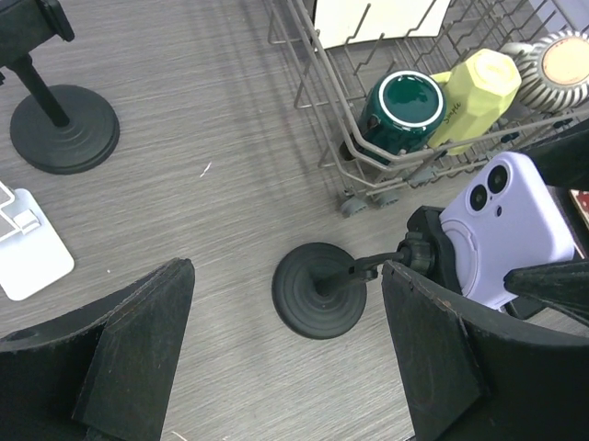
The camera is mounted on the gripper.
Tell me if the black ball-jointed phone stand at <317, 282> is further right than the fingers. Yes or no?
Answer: Yes.
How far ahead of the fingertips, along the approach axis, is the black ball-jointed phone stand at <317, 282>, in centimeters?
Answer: 12.8
